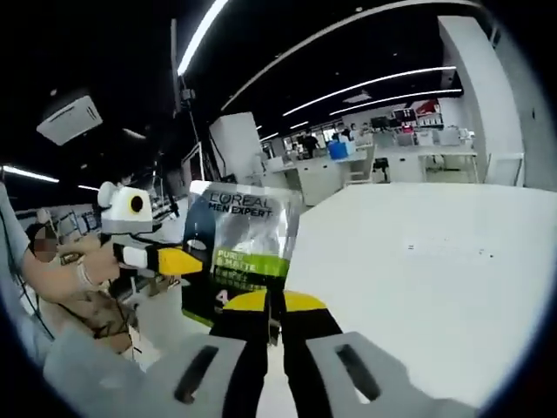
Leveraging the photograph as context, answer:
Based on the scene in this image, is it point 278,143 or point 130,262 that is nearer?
point 130,262

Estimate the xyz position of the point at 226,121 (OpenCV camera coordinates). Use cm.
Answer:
(-118.4, -208.9, 389.4)

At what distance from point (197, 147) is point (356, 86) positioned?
4908mm

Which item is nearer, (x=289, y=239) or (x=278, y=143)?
(x=289, y=239)

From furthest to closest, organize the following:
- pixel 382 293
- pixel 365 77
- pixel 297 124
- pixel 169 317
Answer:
1. pixel 297 124
2. pixel 365 77
3. pixel 169 317
4. pixel 382 293

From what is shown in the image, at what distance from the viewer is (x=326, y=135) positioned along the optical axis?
507.4 centimetres

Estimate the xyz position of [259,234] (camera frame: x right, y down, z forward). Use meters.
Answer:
(-0.015, 0.022, 0.162)

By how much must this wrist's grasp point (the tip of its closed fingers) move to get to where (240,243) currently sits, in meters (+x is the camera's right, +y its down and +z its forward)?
(-0.044, -0.025, 0.036)

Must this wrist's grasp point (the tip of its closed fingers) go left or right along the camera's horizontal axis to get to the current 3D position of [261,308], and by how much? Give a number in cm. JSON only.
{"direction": "left", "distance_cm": 2.0}

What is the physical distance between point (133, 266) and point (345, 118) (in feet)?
19.632

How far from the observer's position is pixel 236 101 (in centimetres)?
390.7

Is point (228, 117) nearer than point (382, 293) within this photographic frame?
No

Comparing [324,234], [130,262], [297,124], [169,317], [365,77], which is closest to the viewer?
[130,262]

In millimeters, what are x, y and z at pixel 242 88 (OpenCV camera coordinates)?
(-708, -2505, 3157)

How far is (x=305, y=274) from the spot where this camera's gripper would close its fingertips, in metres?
0.286

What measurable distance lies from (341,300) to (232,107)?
4921 mm

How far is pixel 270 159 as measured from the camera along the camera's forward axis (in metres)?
3.707

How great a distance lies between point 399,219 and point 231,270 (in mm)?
529

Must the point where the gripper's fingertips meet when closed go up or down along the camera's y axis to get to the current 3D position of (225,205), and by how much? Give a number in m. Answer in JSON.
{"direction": "up", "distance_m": 0.059}

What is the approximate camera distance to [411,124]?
3.161m

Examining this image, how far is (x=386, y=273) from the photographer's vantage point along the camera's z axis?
11.93 inches

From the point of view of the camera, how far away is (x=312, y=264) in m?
0.422

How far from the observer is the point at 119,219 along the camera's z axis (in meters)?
0.169

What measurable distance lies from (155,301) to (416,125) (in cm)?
517.9

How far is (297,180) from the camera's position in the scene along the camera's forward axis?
3.782 meters

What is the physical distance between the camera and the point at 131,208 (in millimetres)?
188

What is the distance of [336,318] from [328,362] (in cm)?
25.7
